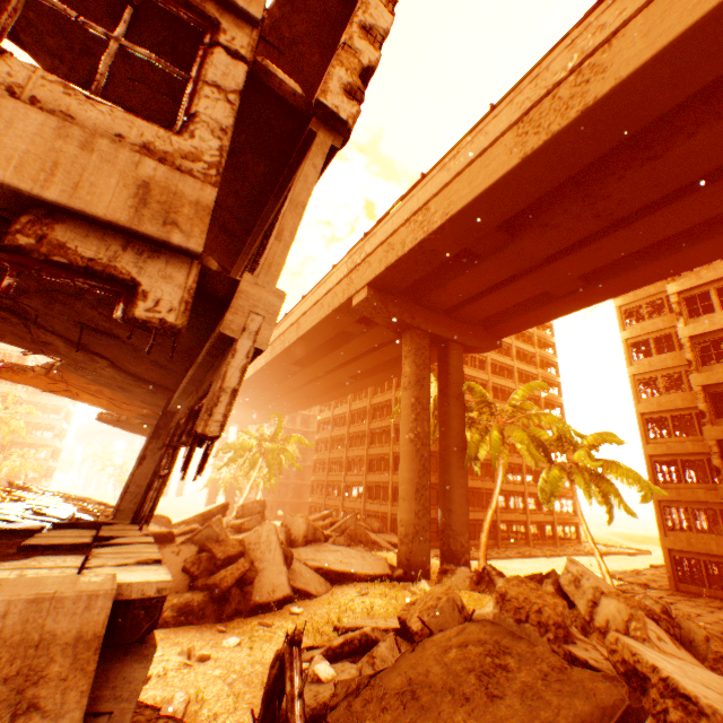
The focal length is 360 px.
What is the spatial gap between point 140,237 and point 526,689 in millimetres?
5804

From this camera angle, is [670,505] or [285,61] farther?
[670,505]

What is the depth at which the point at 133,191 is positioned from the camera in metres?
2.74

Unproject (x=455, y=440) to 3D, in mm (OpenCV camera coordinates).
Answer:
(5582, 4646, 21391)

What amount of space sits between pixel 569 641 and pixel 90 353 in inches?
361

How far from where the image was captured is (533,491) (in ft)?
137

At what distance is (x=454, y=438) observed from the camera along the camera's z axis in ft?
70.1

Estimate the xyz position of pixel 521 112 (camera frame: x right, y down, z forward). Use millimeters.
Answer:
(5514, -8592, 12469)

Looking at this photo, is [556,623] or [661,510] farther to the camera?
[661,510]

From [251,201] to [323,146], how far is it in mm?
2059

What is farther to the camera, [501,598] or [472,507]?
[472,507]

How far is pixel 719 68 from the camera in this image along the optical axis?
9500 mm

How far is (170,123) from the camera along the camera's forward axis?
5.27 meters

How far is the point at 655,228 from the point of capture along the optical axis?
1502 centimetres

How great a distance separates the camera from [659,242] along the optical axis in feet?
55.6

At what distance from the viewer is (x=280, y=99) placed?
4508mm

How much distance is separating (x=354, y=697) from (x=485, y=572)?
13.8 meters

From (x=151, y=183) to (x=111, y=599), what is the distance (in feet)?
9.40

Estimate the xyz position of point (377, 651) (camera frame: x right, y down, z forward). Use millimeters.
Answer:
(334, 5905, 7367)

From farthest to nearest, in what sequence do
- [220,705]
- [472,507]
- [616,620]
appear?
[472,507] → [616,620] → [220,705]

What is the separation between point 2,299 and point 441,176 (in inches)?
612

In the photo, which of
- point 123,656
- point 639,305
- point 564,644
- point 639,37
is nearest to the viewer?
point 123,656

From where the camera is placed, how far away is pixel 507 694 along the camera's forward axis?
3.96 meters
